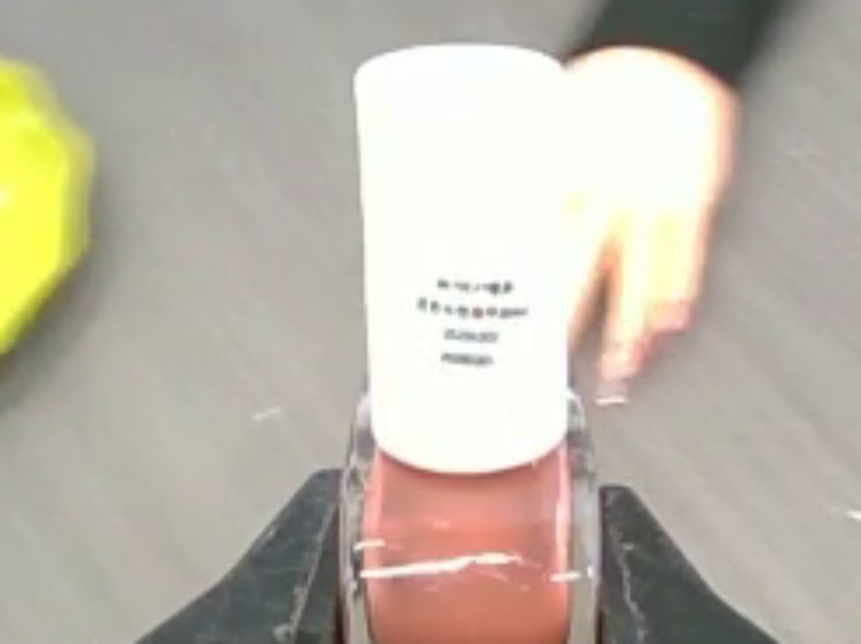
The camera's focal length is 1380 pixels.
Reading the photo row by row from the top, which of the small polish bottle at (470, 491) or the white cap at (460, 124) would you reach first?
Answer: the white cap
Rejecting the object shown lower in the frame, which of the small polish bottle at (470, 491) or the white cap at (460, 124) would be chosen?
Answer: the white cap
